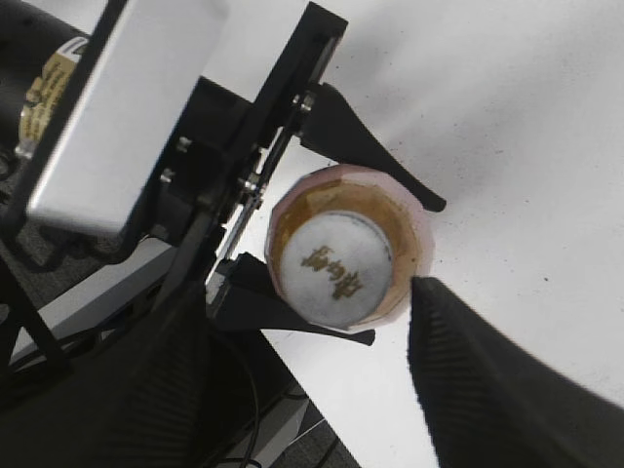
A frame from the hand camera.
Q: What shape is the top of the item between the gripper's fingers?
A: Round
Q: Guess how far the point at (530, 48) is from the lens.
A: About 30.6cm
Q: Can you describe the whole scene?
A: A black gripper with metal rods and two pointed fingers reaches in from the left, its fingers on either side of an amber container with a pale round top. Below is a plain white surface, with dark equipment and cables on the left. Two blurry dark shapes intrude at the bottom of the view.
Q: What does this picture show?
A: A black robotic gripper has its jaws around an amber container with a greyish-white lid, above a white surface.
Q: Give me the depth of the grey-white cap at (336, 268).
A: About 12.3cm
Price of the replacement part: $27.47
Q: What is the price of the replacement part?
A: The replacement part costs $27.47.
